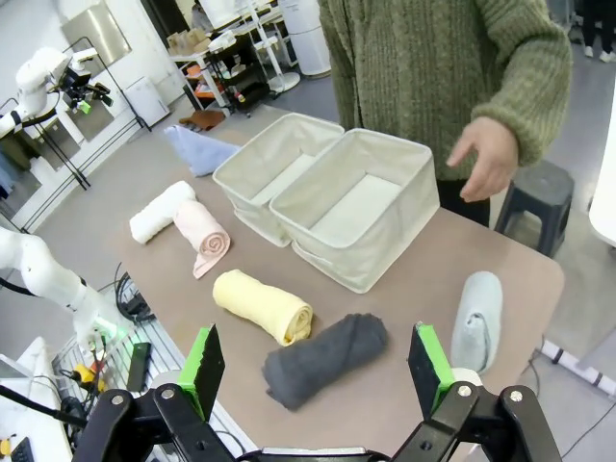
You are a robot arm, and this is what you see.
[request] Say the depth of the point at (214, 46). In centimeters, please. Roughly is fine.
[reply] 271 centimeters
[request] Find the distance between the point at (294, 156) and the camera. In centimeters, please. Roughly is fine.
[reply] 96 centimeters
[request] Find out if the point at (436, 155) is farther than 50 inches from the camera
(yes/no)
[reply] no
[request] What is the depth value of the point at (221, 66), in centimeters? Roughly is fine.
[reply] 294 centimeters
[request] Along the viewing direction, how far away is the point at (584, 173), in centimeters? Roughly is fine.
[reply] 163 centimeters
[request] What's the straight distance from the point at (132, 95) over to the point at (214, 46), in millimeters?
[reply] 1458 millimeters
